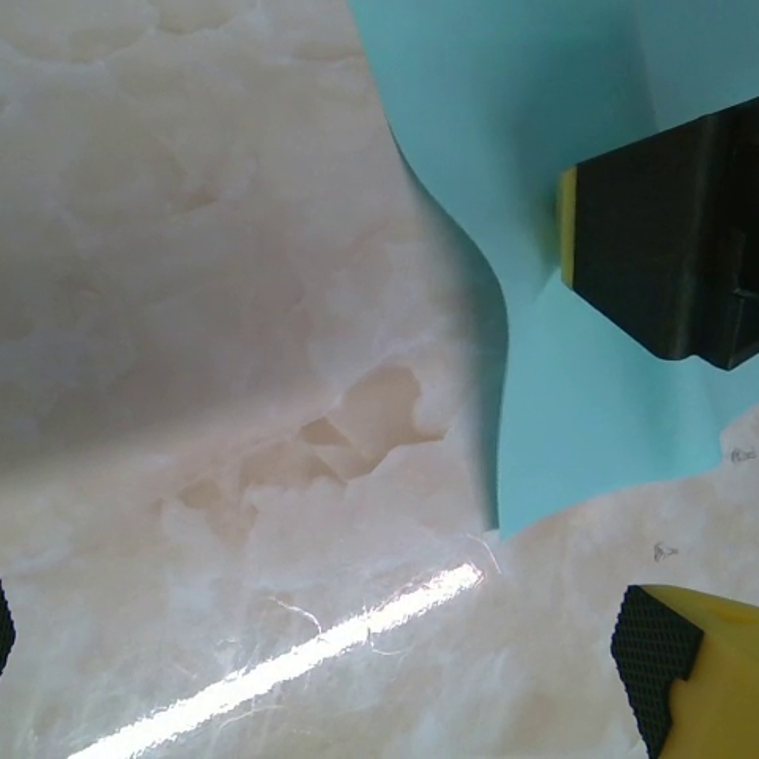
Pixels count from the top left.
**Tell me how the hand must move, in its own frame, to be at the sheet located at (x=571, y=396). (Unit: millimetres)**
Shift 87 mm right, 23 mm down and 116 mm forward.

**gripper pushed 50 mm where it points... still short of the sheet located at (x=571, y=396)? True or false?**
true

